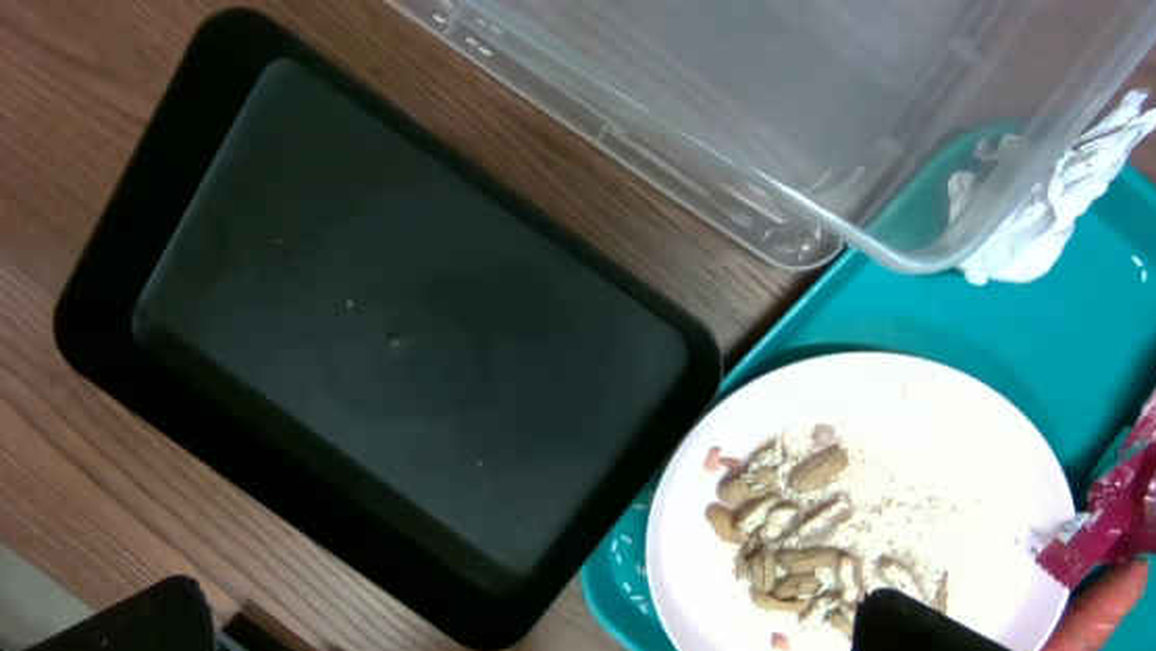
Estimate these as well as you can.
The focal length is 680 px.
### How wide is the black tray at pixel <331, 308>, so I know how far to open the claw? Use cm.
19.4cm.

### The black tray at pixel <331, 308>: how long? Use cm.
27.3cm.

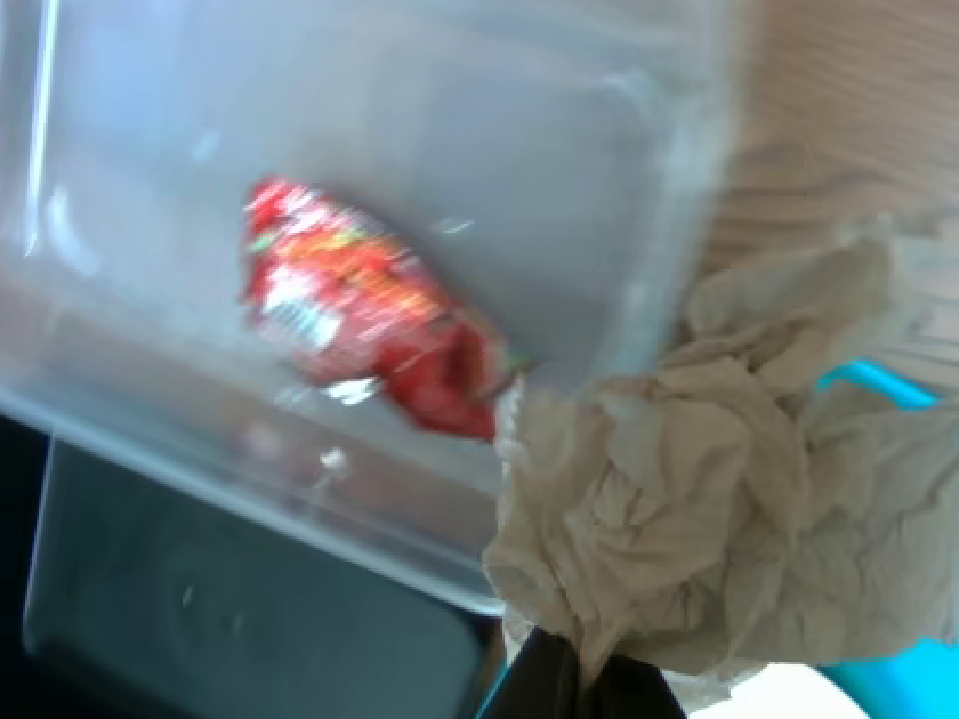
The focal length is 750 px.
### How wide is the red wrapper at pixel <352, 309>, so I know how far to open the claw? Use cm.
6.1cm.

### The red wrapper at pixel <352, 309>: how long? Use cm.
11.9cm.

